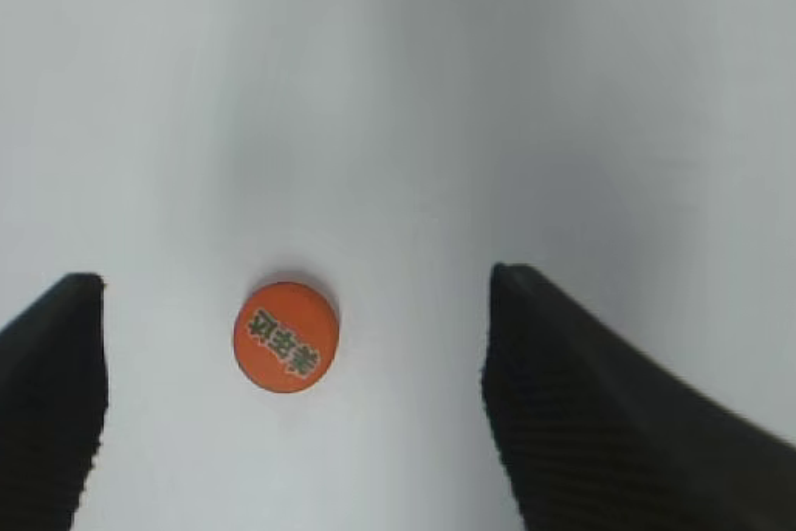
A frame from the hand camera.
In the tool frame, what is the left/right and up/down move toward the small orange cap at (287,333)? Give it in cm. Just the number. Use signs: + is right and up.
-0.2, -4.7
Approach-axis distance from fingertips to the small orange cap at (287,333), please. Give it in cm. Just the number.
6.3
